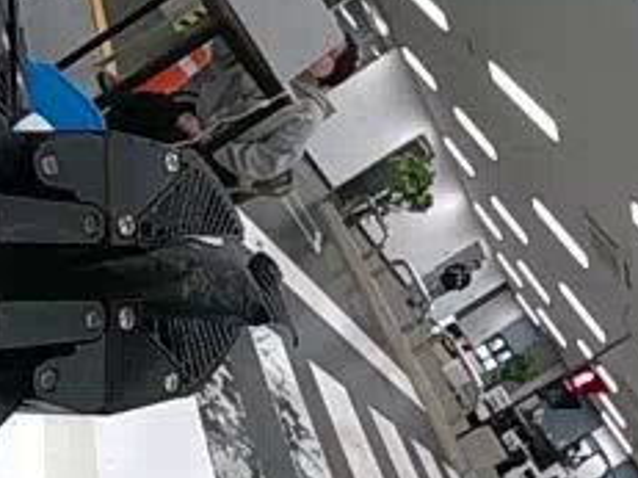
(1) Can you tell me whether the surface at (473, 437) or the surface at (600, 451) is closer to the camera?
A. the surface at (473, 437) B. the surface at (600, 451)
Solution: A. the surface at (473, 437)
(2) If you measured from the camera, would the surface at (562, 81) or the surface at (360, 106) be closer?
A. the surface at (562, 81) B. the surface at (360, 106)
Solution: A. the surface at (562, 81)
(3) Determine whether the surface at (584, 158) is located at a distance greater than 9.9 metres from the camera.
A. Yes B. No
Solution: B. No
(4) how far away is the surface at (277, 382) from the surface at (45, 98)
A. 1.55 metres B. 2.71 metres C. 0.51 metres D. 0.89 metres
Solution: B. 2.71 metres
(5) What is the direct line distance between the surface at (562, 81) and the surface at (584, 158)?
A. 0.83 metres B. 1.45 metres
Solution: A. 0.83 metres
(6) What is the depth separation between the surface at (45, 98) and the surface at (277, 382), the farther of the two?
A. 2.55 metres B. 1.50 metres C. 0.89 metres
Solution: A. 2.55 metres
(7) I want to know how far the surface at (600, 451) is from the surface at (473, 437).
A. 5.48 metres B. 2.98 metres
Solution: B. 2.98 metres
